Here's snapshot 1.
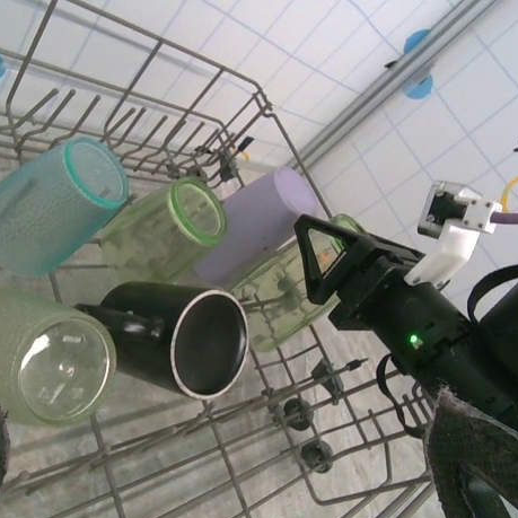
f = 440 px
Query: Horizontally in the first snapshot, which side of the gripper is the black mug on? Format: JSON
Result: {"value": "left"}
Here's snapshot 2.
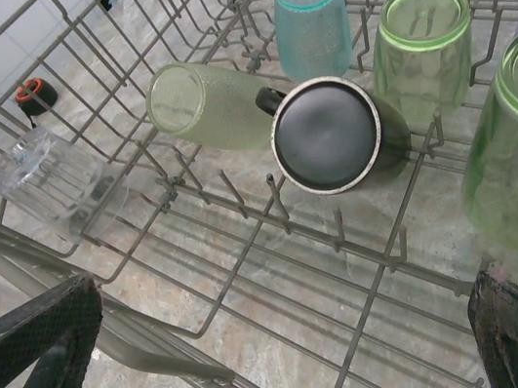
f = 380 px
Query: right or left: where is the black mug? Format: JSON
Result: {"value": "right"}
